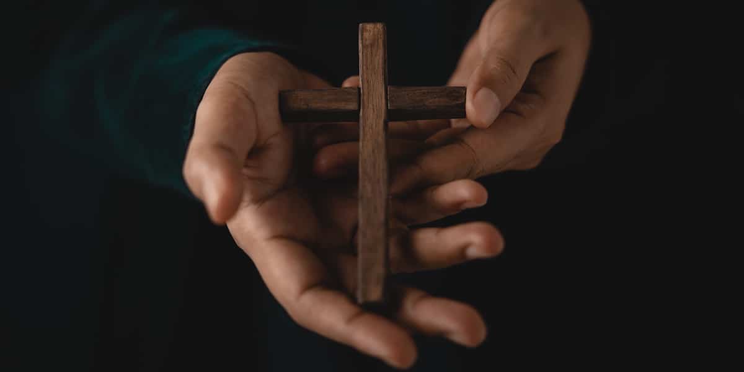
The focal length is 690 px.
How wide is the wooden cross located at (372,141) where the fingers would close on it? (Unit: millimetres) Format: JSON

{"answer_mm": 93}

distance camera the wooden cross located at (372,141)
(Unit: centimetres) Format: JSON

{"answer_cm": 34.2}

